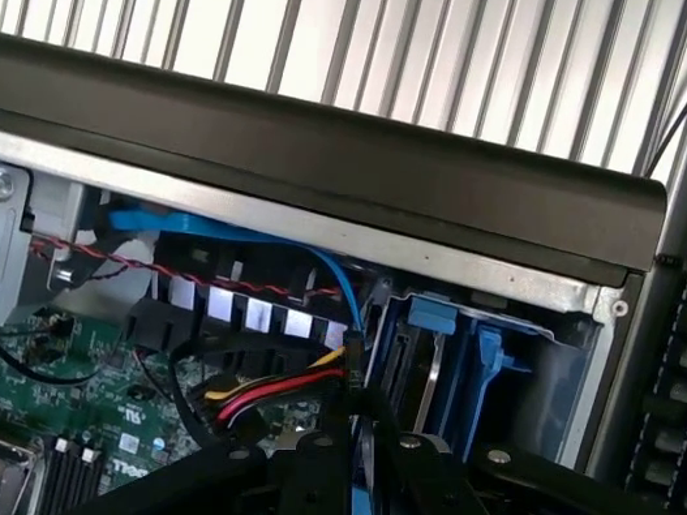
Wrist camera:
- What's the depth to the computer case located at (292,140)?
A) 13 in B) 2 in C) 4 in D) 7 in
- D
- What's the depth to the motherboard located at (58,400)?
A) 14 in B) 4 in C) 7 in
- A
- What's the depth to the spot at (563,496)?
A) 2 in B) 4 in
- B
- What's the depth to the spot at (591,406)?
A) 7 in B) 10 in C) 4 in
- A
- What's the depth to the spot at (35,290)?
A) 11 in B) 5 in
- A
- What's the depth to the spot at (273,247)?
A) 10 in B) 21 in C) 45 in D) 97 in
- A
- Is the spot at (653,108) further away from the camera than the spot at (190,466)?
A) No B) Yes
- B
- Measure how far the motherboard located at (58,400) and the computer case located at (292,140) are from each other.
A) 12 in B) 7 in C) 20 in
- A
